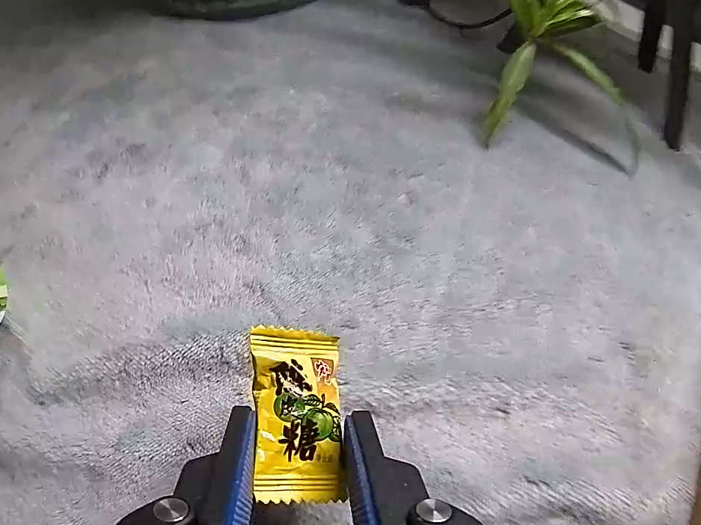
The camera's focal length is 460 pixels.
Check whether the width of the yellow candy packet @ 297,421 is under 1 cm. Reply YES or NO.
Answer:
NO
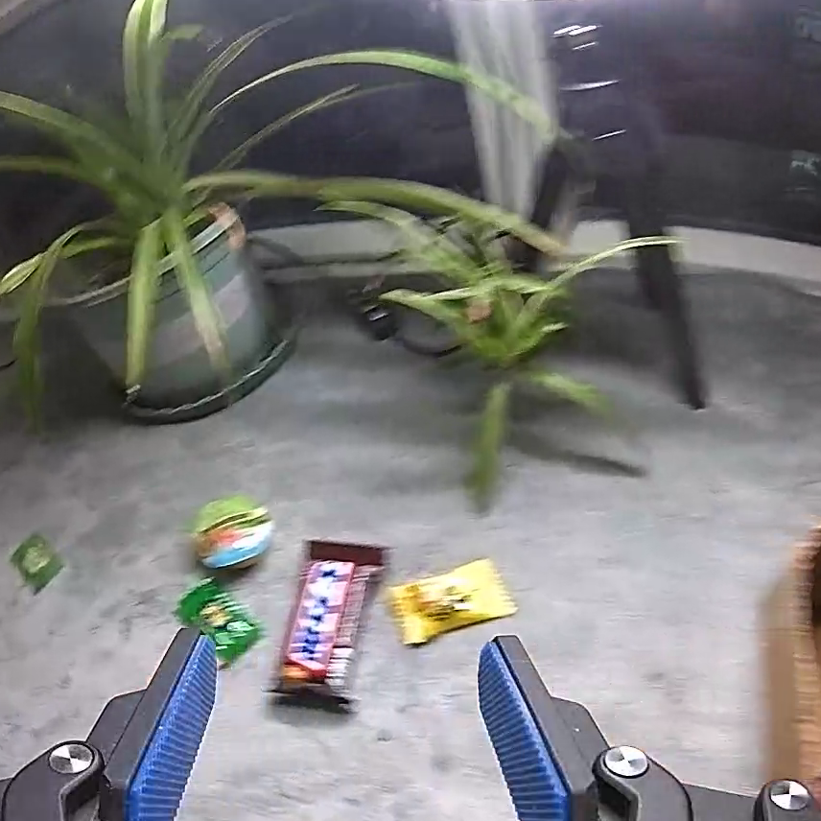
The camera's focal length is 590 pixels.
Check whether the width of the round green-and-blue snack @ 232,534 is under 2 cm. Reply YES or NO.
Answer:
NO
